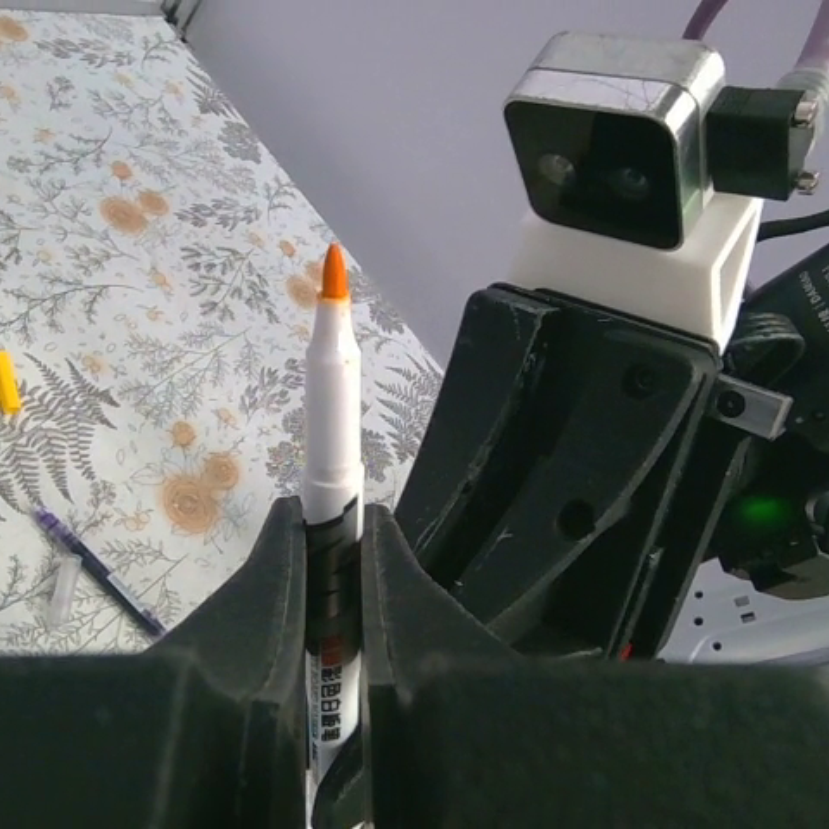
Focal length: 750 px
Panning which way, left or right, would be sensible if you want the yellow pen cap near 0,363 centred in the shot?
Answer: left
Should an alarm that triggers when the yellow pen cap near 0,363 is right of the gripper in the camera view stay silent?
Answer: yes
